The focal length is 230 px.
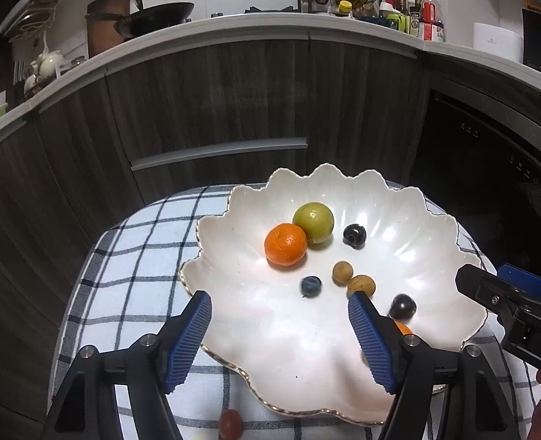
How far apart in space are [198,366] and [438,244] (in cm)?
27.6

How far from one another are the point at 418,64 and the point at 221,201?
72.9 cm

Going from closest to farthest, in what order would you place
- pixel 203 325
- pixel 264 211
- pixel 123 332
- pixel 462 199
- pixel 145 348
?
pixel 145 348
pixel 203 325
pixel 123 332
pixel 264 211
pixel 462 199

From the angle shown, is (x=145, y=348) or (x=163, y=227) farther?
(x=163, y=227)

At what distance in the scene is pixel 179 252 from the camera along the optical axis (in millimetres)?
278

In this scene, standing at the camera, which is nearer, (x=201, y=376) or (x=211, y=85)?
(x=201, y=376)

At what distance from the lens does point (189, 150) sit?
665mm

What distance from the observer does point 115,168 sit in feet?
2.138

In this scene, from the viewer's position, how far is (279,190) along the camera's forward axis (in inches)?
11.27

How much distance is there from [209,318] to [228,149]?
2.073 feet

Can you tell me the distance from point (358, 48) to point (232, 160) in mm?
514

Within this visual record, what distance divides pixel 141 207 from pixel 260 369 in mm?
801

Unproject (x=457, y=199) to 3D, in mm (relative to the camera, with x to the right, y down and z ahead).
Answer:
(539, -70, 513)

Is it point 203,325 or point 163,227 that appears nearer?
point 203,325

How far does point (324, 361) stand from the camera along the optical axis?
6.61 inches

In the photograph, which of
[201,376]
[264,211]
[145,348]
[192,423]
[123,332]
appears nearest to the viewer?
[145,348]

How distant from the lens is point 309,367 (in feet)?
0.535

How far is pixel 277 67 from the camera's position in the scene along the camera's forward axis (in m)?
0.530

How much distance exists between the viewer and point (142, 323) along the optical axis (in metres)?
0.202

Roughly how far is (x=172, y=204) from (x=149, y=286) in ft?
0.518

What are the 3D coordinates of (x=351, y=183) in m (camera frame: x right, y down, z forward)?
(0.105, -0.048, 0.288)

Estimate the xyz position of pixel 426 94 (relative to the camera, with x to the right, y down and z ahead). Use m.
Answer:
(0.490, -0.412, 0.541)

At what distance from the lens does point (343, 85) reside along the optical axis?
22.34 inches
